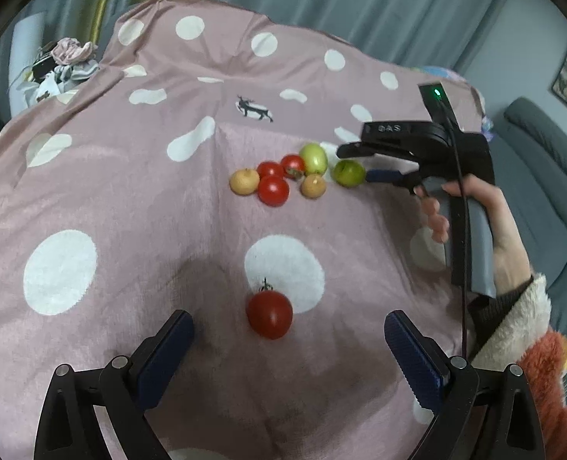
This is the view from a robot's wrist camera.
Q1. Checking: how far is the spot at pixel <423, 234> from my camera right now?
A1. 262 mm

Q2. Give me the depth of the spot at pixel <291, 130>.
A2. 353 mm

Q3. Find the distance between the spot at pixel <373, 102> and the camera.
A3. 569 mm

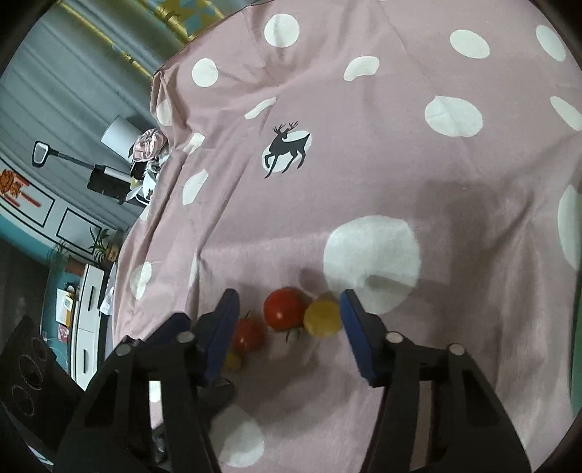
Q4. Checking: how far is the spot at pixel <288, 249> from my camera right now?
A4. 164 mm

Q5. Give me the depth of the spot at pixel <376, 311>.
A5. 136 mm

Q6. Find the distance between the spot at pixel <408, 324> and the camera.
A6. 119 mm

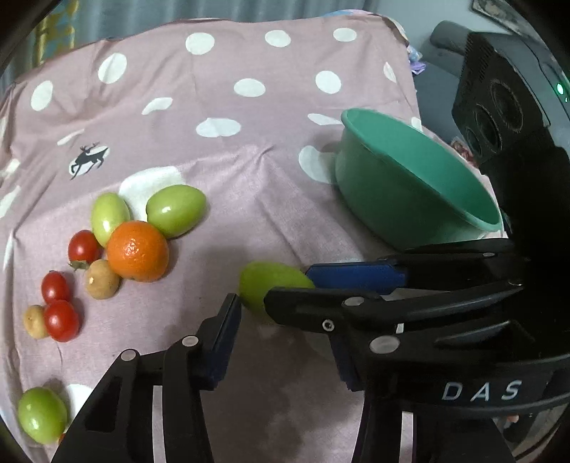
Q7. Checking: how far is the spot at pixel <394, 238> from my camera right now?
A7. 162 mm

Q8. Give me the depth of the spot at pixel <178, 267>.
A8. 140 mm

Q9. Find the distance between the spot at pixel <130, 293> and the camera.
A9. 120 mm

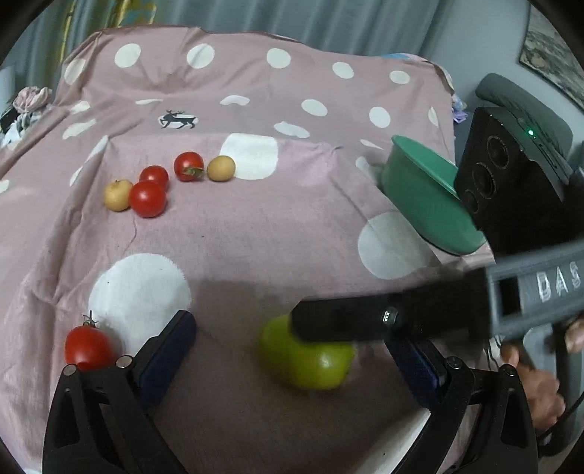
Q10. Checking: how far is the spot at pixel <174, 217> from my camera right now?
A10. 159 mm

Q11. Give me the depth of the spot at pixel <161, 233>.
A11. 145 mm

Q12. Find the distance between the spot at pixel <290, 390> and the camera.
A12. 95 mm

